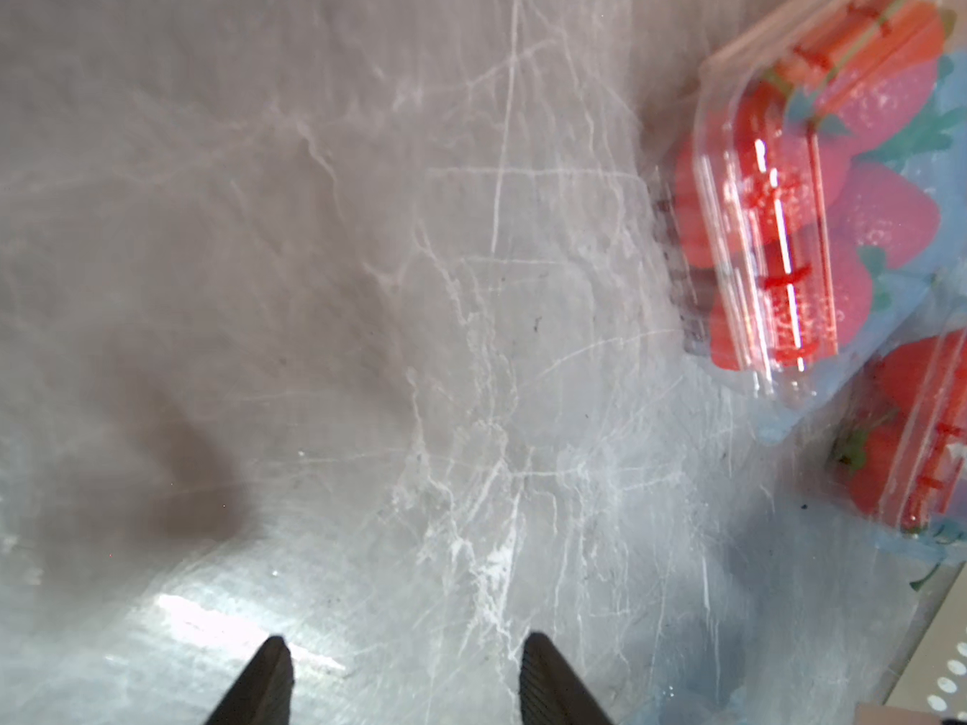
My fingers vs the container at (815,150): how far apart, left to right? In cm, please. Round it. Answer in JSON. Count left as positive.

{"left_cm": -10}

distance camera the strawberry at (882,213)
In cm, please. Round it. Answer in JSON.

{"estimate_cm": 14}

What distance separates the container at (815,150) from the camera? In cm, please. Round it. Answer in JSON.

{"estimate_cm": 12}

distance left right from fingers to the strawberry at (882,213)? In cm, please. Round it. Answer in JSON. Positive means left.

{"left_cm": -14}

